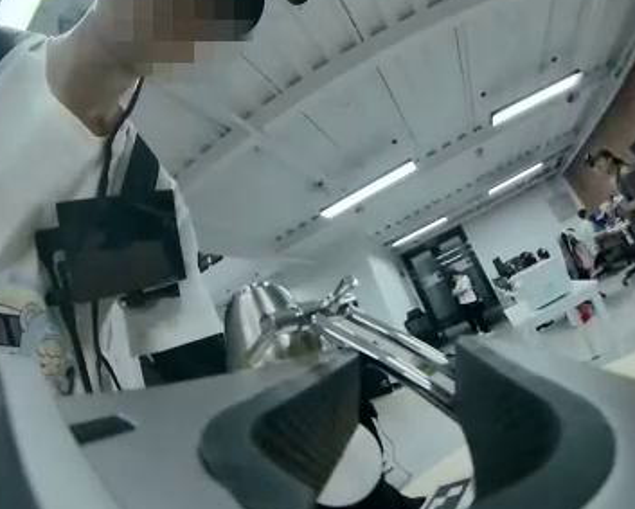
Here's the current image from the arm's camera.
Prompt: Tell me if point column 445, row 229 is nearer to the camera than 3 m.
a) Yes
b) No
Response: b)

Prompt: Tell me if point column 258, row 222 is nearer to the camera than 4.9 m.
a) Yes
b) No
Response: a)

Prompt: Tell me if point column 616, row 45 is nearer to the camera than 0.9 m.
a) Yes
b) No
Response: b)

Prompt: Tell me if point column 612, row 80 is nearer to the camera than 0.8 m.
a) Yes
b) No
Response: b)

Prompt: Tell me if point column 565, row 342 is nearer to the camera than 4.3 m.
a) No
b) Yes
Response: b)

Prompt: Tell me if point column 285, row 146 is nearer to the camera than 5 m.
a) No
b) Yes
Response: b)

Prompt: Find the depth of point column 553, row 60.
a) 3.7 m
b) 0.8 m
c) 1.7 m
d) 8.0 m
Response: c)

